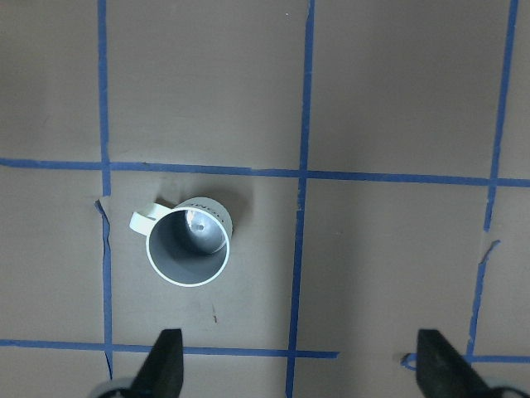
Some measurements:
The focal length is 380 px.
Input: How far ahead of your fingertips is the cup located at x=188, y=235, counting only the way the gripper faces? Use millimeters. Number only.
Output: 323
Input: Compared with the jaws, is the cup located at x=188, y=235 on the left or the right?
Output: left
